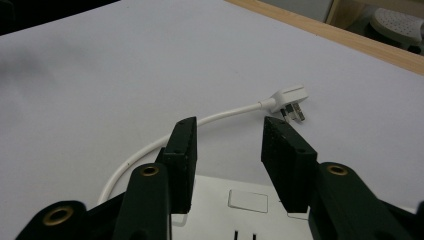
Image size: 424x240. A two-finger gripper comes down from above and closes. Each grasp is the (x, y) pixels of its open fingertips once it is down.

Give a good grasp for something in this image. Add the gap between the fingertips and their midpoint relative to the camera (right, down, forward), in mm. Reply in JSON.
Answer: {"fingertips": [[256, 100], [264, 125]], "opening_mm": 39, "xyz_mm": [55, -9, 246]}

